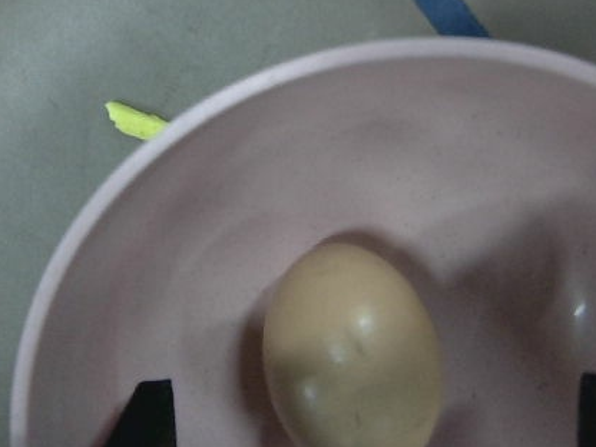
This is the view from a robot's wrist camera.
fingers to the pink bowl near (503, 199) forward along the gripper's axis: 14mm
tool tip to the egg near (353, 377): 13mm
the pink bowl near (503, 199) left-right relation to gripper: right
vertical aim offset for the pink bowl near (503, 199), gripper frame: up by 45mm
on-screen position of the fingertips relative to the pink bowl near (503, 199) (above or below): below
